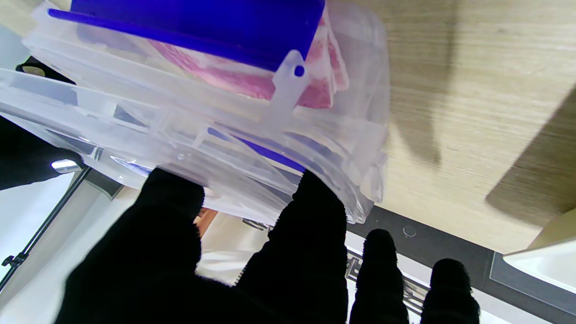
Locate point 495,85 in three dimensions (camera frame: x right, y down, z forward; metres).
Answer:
(0.085, -0.031, 0.101)

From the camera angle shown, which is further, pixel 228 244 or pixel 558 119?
pixel 228 244

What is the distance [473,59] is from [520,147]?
0.07 metres

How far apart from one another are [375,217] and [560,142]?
40.5cm

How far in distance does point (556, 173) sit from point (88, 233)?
112.9 centimetres

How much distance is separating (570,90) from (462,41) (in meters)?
0.04

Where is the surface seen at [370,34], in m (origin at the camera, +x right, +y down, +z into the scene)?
(0.032, -0.050, 0.099)

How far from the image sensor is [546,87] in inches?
3.57

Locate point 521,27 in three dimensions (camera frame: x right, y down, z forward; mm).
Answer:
(72, -42, 76)

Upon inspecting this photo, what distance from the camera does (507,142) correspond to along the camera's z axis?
0.427 feet

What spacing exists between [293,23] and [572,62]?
0.300 feet

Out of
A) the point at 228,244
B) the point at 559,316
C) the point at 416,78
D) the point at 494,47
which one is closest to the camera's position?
the point at 494,47

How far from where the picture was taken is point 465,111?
0.12m

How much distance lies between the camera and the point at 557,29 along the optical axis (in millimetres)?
71

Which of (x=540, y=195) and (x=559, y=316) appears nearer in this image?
(x=540, y=195)

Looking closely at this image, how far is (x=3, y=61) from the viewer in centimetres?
83.2

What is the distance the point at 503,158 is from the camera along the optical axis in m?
0.14

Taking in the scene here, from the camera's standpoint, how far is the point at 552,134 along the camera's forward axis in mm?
110

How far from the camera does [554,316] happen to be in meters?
0.34

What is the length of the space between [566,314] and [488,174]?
377mm

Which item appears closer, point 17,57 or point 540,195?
point 540,195

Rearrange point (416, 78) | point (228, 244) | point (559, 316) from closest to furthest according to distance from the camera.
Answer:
point (416, 78) → point (559, 316) → point (228, 244)

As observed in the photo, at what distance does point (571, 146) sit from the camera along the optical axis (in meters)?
0.11
